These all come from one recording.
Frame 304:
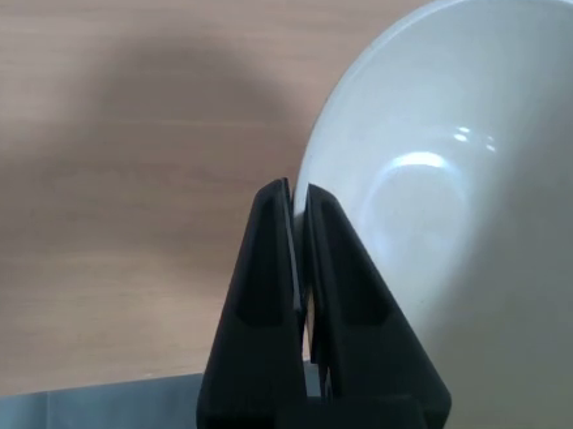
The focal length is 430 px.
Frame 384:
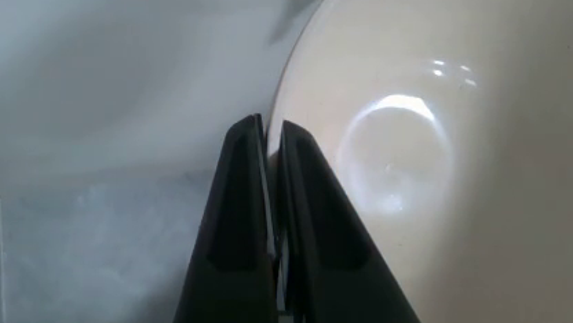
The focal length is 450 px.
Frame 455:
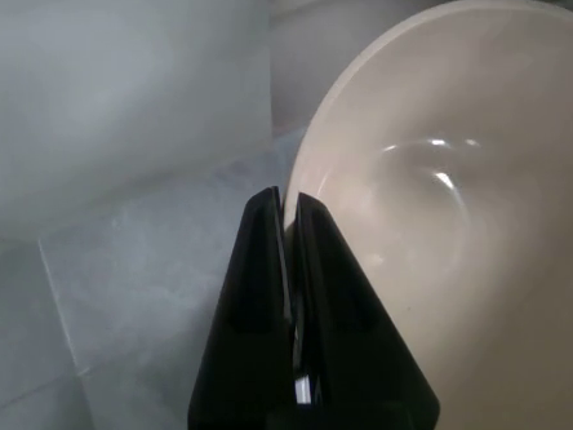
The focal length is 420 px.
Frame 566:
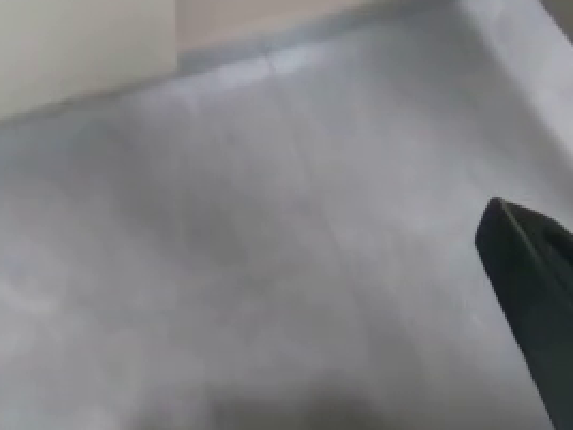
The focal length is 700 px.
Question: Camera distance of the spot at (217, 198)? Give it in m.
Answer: 0.789

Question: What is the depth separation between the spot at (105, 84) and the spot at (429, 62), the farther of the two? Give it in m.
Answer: 0.157

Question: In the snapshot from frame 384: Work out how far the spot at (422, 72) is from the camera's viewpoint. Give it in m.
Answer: 0.189

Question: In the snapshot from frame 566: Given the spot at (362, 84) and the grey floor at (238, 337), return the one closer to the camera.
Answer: grey floor at (238, 337)

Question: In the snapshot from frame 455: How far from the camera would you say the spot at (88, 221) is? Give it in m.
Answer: 0.672

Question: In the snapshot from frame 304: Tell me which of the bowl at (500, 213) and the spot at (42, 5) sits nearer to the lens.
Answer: bowl at (500, 213)

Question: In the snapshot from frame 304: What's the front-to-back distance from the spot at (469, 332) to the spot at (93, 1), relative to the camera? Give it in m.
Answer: 0.093

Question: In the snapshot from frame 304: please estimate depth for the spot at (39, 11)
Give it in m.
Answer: 0.269

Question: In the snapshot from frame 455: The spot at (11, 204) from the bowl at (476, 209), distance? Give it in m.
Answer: 0.466

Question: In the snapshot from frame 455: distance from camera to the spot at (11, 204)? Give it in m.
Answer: 0.446

